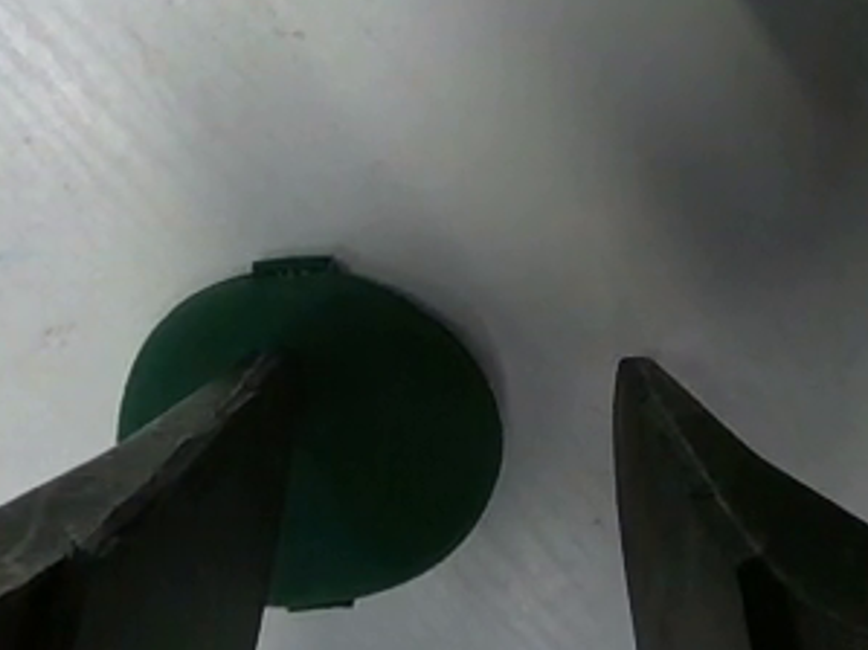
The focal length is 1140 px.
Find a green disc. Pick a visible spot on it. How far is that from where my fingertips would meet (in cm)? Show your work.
Where the fingertips would meet: at (450, 376), depth: about 14.9 cm
Green disc: at (396, 425), depth: about 15.4 cm
Ahead = object depth - fingertip depth = 15.4 - 14.9 = 0.5 cm
Right of the fingertips: about -0.8 cm
Down from the fingertips: about 0.7 cm
Straight-line distance = sqrt(ahead^2 + right^2 + down^2) = sqrt(0.5^2 + (-0.8)^2 + 0.7^2) = 1.2 cm
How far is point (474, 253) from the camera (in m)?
0.148
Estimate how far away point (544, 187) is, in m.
0.144
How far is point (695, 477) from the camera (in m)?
0.099
